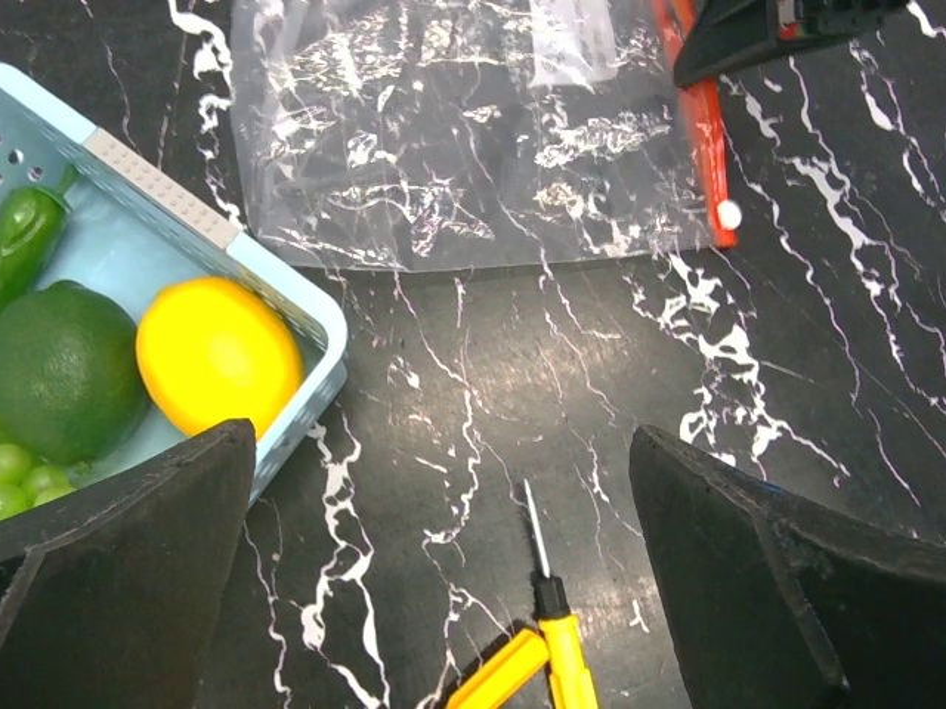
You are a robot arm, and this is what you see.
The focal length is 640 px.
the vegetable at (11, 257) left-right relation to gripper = left
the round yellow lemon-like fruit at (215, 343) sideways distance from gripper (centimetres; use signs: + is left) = 10
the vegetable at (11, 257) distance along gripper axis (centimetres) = 15
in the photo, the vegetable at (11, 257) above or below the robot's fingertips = above
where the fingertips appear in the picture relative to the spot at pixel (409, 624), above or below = above
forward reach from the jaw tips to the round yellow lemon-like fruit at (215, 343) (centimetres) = 10
